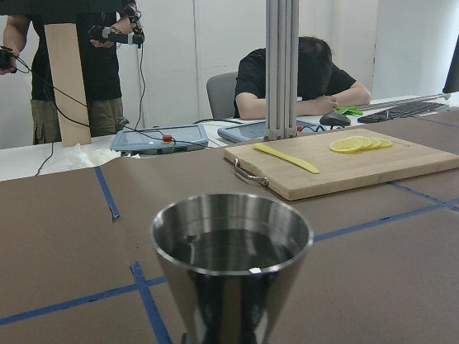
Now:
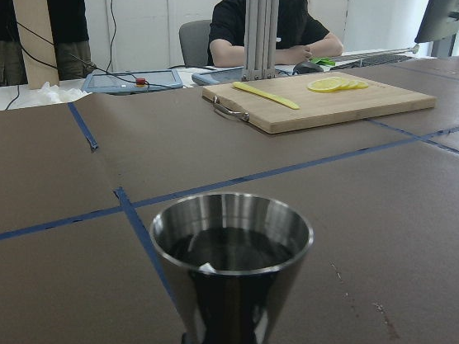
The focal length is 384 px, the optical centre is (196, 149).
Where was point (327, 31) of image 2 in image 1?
[353, 80]
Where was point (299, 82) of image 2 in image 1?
[320, 142]
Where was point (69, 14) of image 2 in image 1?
[102, 74]
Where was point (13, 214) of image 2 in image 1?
[33, 291]
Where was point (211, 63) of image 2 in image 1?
[238, 115]
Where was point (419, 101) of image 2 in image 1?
[446, 161]
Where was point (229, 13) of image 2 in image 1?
[254, 67]
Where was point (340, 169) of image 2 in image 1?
[359, 242]
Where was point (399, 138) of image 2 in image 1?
[424, 204]
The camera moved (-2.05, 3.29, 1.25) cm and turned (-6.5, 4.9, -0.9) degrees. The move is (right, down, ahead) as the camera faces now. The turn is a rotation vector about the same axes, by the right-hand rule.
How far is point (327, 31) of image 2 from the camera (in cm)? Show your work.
In image 1: (353, 80)
Lens distortion: small
Without the rotation = (353, 80) rotated by (6.5, -4.9, 0.9) degrees = (321, 39)
Shift in y = 39 - 31 = 8 px, too small to triangulate
Depth ≈ 173.0 cm
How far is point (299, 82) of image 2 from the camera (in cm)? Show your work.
In image 1: (320, 142)
Lens distortion: small
Without the rotation = (320, 142) rotated by (6.5, -4.9, 0.9) degrees = (286, 100)
Shift in y = 100 - 82 = 18 px
Pixels from centre = 100 - 149 = -49 px
Depth = (focal length · move down - pixels from centre · move ahead) / shift = (384 · 3.29 - (-49) · 1.25) / 18 = (1263.36 - (-61.25)) / 18 = 1324.61 / 18 = 73.6 cm
